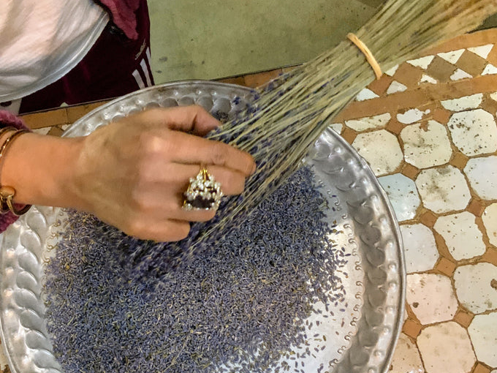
Camera distance of the gold bangle bracelet at <1, 190>? No need to be exact. Maybe 52 cm.
Determine whether the spot at pixel <414, 99> is positioned at a distance of less than 34 cm from the camera. no
how far is it the lavender pile at <188, 306> to the gold bangle bracelet at <1, 190>
No need to be exact. Roughly 22 cm.
Need to know if the spot at pixel <219, 256> is further from the camera than the spot at pixel <395, 130>. no
How far off is the lavender pile at <188, 306> from whoever took this picture? No need to be exact. Looks like 65 cm.
What is the depth value of the spot at pixel <348, 190>? No need to be exact. Estimated at 69 cm.
